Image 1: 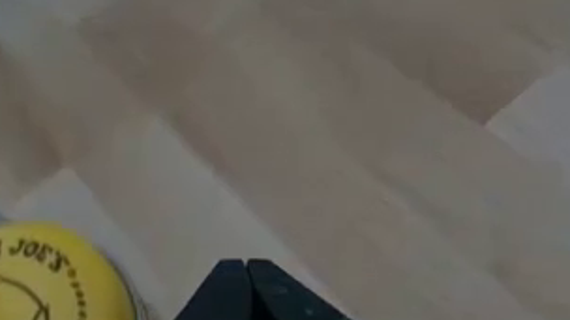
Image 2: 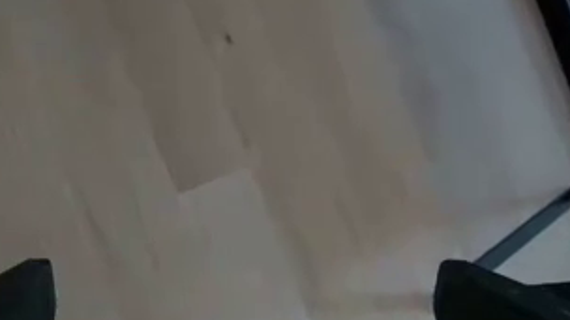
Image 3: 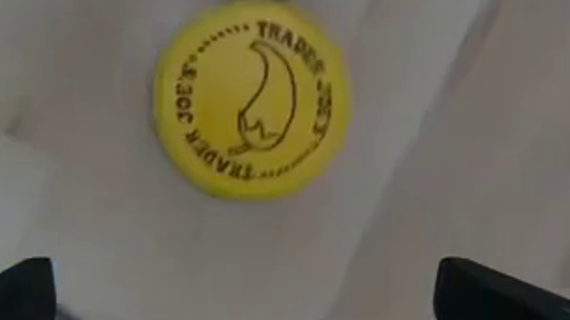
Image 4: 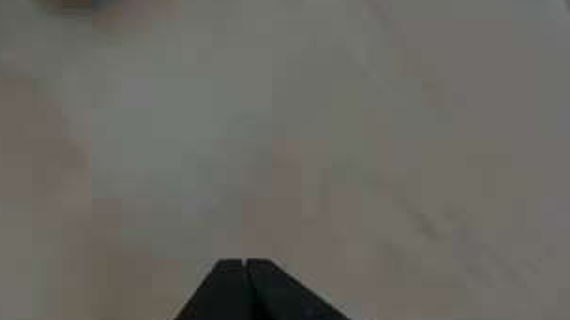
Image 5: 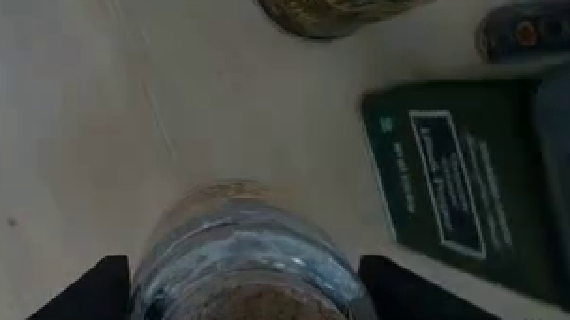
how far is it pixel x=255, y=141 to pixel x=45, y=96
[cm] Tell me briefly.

approx 16.7 centimeters

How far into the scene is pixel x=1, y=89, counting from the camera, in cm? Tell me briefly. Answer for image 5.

That's 31.2 centimeters.

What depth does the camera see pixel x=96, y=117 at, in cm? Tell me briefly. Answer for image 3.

About 24.5 centimeters.

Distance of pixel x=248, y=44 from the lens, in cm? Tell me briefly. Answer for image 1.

It's roughly 28.5 centimeters from the lens.

